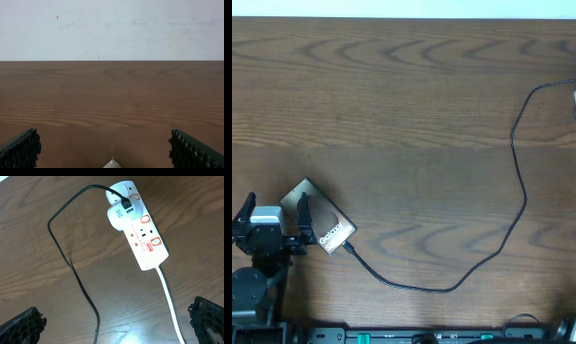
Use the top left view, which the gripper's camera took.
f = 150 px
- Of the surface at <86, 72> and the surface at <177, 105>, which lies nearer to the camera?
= surface at <177, 105>
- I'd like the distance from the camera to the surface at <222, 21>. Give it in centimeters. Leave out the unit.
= 54.4
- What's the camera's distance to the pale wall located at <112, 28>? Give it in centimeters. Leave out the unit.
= 55.2
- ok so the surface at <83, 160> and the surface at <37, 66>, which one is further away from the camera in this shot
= surface at <37, 66>
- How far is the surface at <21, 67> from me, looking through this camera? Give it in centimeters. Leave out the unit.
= 57.0
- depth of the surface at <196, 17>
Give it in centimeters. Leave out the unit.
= 53.6
